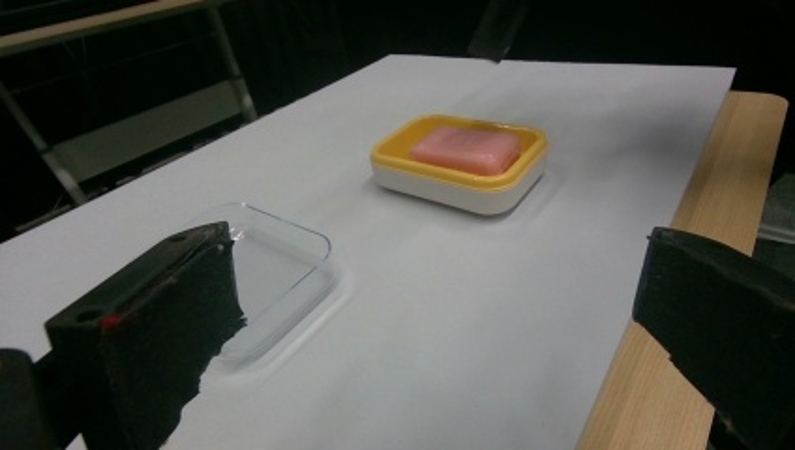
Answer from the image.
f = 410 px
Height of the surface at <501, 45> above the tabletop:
115 millimetres
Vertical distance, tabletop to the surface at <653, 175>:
0 millimetres
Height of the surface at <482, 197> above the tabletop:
24 millimetres
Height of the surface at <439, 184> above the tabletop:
27 millimetres
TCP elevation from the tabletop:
111 millimetres
